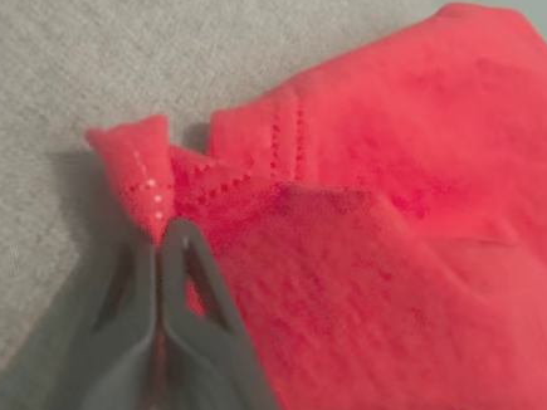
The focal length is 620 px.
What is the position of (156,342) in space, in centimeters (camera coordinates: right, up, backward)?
(-1.5, -1.7, -7.9)

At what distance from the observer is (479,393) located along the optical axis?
109 mm

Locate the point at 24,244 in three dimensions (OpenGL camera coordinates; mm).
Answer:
(-38, -6, -90)

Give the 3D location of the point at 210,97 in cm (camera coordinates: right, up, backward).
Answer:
(-1.4, 2.4, -13.5)

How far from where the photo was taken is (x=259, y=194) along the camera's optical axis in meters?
0.10

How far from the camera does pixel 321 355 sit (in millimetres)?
105

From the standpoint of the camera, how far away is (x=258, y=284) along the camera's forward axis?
0.342 ft

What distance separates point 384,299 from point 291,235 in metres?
0.02

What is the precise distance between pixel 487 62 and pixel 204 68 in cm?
9.8

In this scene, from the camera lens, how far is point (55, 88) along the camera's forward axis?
0.341 feet

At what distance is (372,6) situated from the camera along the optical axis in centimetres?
23.4

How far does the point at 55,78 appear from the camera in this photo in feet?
0.34

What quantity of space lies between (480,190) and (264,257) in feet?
0.30

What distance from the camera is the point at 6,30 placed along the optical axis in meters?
0.10

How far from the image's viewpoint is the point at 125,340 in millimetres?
76

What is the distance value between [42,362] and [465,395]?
67 mm

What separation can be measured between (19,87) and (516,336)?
9.3 cm

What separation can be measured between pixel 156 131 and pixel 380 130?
2.58 inches
